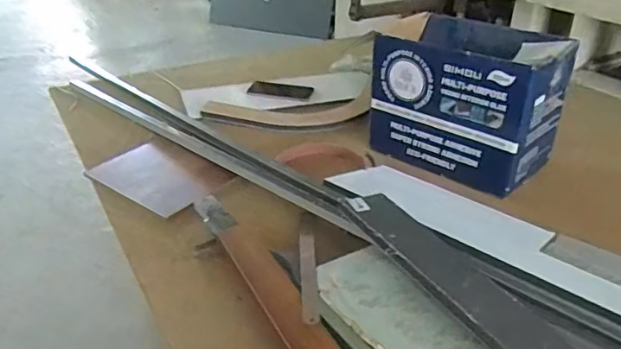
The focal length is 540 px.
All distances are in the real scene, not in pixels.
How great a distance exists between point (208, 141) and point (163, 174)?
15.2 centimetres

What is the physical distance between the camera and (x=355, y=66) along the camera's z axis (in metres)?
1.494

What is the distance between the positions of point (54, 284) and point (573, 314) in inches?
58.59

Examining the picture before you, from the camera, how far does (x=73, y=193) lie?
6.677ft

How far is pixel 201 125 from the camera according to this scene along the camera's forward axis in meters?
1.176

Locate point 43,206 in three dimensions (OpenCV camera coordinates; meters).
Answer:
(-0.951, 0.116, 1.921)

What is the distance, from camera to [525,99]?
862 millimetres

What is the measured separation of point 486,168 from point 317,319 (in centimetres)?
46.5

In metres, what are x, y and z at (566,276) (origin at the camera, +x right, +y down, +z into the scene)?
(0.337, 0.135, 0.712)

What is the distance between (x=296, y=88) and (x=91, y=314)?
0.864m

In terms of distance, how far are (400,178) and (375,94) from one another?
0.207 metres

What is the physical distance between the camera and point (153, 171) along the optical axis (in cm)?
97.8

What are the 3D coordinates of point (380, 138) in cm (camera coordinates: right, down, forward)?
(13.9, -7.1, 107.3)

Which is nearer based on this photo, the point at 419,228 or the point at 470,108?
the point at 419,228

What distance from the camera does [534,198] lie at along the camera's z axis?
36.90 inches

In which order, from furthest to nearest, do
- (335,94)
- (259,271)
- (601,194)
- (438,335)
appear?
(335,94), (601,194), (259,271), (438,335)

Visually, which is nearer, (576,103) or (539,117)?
(539,117)

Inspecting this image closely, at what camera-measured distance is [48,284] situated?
1.635 metres

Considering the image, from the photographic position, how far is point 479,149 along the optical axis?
0.945m

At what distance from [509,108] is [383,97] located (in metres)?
0.251

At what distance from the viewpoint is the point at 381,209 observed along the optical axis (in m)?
0.781

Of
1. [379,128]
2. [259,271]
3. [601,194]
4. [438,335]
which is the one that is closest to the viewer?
[438,335]

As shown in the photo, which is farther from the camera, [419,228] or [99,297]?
[99,297]
